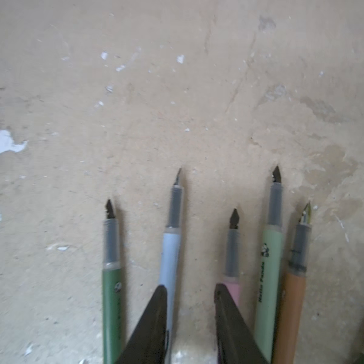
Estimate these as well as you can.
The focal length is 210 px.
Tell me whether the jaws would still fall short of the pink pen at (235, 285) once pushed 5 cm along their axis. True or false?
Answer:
false
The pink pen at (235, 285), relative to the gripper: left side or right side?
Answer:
Hmm, right.
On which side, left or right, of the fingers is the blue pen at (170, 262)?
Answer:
Left for the blue pen at (170, 262).
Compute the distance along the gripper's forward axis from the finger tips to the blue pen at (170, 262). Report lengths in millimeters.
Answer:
33 mm in the pointing direction.
